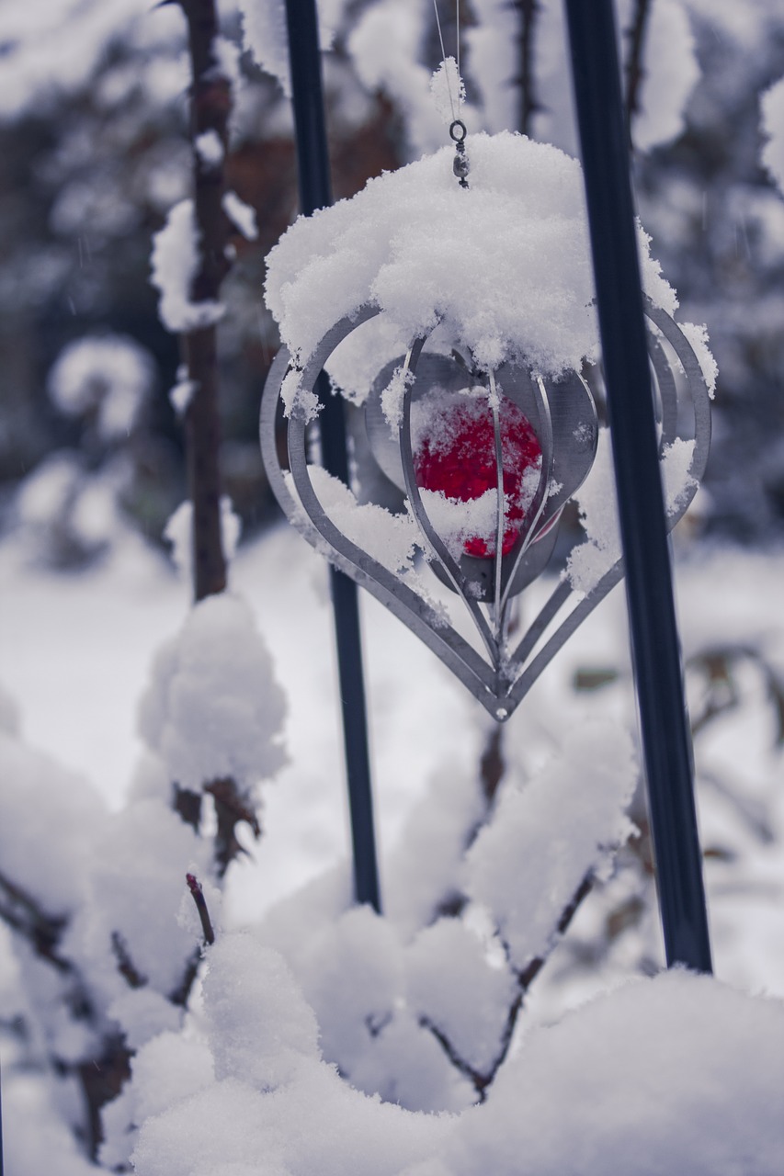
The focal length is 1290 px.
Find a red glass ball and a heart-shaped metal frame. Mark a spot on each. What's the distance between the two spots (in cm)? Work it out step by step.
Red glass ball: pixel (474, 460), depth ≈ 42.5 cm
Heart-shaped metal frame: pixel (532, 538), depth ≈ 44.0 cm
Gap across the image ≈ 3.3 cm
Depth gap = 44.0 - 42.5 = 1.5 cm
Total distance = √(gap across the image² + depth gap²) = √(3.3² + 1.5²) = 3.6 cm
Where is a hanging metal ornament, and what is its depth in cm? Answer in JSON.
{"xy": [472, 470], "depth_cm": 42.6}
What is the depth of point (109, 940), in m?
0.516
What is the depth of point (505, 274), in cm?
39.9
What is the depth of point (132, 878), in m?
0.514
